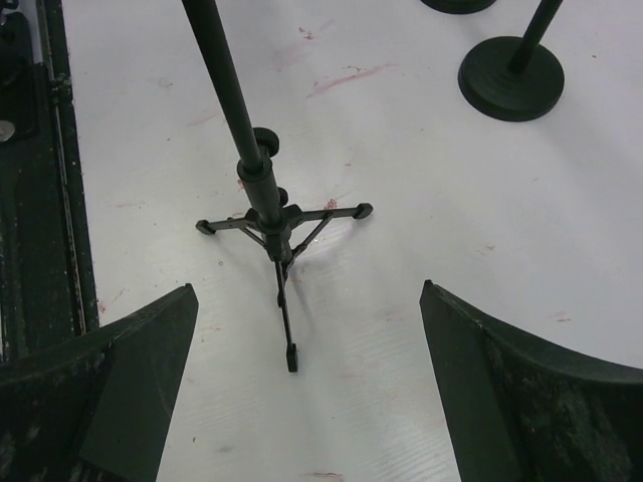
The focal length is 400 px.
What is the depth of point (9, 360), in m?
0.338
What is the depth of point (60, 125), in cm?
44.0
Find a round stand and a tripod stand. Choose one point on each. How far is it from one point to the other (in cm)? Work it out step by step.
Round stand: pixel (503, 94), depth ~ 41.1 cm
Tripod stand: pixel (268, 223), depth ~ 26.3 cm
Difference in the image plane ~ 26.7 cm
Depth difference = 41.1 - 26.3 = 14.8 cm
Total distance = sqrt(difference in the image plane**2 + depth difference**2) = sqrt(26.7**2 + 14.8**2) = 30.5 cm
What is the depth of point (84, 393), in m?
0.080
